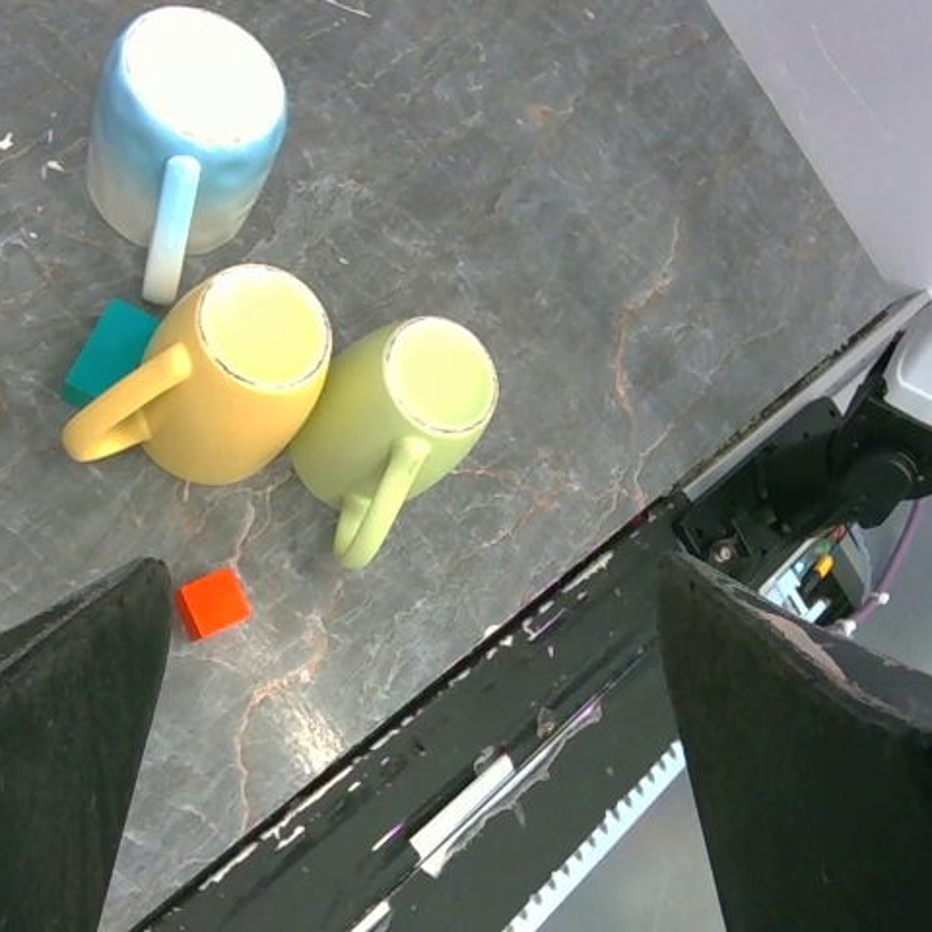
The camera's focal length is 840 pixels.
(1) If you faced the camera, which of your ears, left or right, would be nearer to the yellow mug at (x=216, y=399)?
Solution: right
(2) Turned upside down, would this picture show the blue-grey mug at (x=193, y=96) on the gripper's right?
Solution: yes
(3) For someone standing behind the camera and looking the same way, is the blue-grey mug at (x=193, y=96) to their left or right?
Solution: left
(4) Would a small leftward step of the gripper, as seen by the wrist camera, shrink its side-to-side gap to the yellow mug at (x=216, y=399)?
Solution: yes
